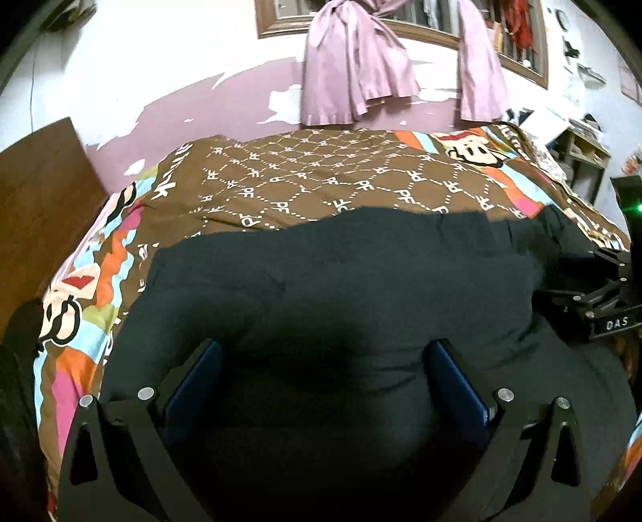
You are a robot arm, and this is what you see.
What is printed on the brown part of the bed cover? It has rows of small white letter-like marks, some of them set in a lattice.
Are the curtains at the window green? No, they are a pinkish purple.
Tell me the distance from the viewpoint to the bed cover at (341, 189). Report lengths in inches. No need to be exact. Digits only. 16
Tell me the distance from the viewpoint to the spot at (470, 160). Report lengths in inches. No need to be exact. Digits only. 27
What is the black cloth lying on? The black cloth is lying on the patterned bed cover.
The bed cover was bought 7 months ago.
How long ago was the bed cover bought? It was bought 7 months ago.
